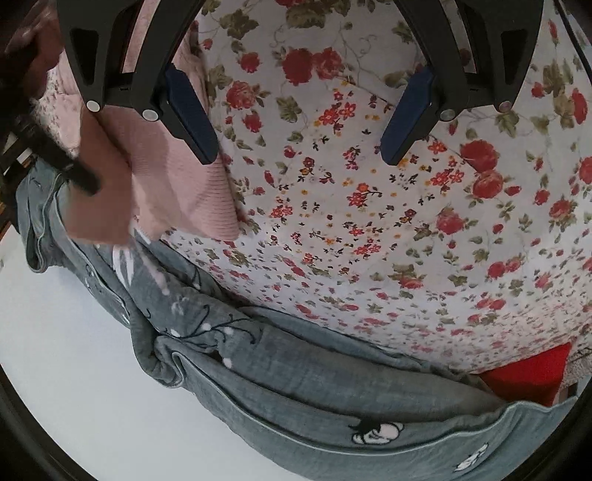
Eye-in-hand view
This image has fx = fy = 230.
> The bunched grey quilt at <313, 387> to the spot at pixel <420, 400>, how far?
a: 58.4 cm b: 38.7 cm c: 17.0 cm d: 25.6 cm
c: 17.0 cm
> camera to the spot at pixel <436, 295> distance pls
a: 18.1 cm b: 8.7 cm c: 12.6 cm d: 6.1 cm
a: 18.1 cm
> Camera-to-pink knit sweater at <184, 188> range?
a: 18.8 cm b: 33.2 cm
a: 18.8 cm
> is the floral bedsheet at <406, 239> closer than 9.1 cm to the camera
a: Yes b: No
b: No
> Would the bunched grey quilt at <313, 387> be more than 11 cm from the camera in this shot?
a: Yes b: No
a: Yes
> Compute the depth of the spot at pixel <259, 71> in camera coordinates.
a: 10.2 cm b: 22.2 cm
a: 10.2 cm
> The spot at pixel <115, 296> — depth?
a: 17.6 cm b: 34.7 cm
b: 34.7 cm
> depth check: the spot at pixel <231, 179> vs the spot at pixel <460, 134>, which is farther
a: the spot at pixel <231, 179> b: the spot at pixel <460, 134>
a: the spot at pixel <231, 179>
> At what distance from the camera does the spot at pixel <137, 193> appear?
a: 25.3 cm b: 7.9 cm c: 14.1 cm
a: 25.3 cm
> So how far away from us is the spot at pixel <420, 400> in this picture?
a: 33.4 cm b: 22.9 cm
b: 22.9 cm
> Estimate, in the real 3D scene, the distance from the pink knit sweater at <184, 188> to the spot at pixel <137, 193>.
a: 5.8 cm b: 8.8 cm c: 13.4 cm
c: 13.4 cm
